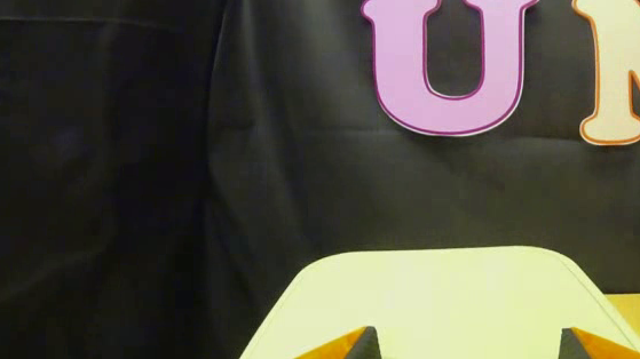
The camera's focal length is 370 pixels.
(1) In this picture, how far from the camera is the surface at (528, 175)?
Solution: 540 mm
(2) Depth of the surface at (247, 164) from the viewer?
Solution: 820 mm
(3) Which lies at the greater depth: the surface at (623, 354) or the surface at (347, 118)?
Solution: The surface at (347, 118)
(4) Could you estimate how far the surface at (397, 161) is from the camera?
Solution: 660 mm
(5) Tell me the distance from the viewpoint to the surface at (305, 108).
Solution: 736 mm
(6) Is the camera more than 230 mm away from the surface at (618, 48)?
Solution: Yep
